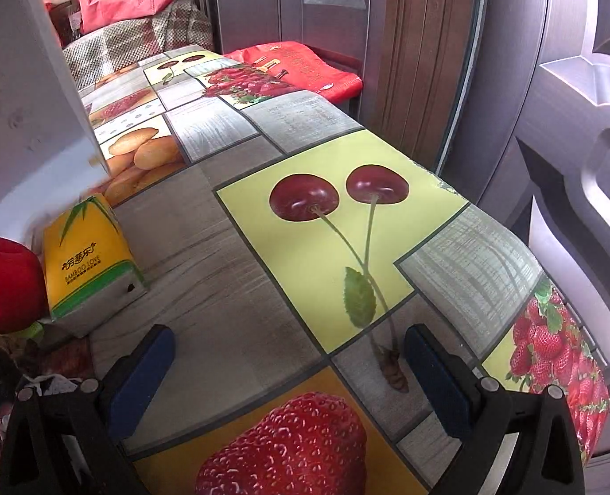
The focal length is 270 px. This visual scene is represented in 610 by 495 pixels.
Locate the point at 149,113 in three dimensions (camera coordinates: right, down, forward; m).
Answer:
(-0.167, -0.148, 0.238)

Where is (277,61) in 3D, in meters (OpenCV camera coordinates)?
(-0.057, -0.439, 0.536)

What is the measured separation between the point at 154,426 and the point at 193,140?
200 millimetres

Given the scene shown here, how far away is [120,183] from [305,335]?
17.7cm

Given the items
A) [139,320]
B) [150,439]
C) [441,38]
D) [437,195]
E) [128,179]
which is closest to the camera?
[150,439]

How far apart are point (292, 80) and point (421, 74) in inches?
13.52

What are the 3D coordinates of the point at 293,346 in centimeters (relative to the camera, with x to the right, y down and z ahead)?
(-0.4, 4.1, 10.8)

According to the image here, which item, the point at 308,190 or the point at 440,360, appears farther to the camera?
the point at 308,190

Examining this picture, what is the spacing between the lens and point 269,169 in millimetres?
173

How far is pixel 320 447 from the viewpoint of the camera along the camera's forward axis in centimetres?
8.3

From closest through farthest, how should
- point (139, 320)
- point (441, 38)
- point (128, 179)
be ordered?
point (139, 320) < point (128, 179) < point (441, 38)

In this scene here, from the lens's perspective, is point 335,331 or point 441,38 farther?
point 441,38

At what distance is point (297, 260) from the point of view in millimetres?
132

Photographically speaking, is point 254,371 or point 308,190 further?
point 308,190

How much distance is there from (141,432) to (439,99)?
14.60 inches

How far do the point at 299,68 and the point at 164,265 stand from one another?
568mm

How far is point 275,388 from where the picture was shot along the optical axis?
3.82 inches

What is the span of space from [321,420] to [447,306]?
0.249 ft

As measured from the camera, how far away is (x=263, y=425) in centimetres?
8.8

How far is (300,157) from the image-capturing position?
0.179 m

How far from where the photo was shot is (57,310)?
85 millimetres

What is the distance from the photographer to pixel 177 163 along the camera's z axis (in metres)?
0.180

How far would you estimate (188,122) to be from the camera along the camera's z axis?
21.5cm
